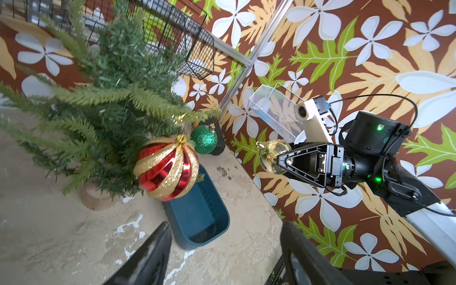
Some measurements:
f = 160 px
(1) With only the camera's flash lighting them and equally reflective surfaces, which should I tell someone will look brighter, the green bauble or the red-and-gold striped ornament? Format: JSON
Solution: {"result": "the red-and-gold striped ornament"}
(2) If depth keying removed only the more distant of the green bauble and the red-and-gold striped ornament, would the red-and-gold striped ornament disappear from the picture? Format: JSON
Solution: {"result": "no"}
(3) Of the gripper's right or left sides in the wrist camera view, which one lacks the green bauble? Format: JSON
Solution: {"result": "right"}
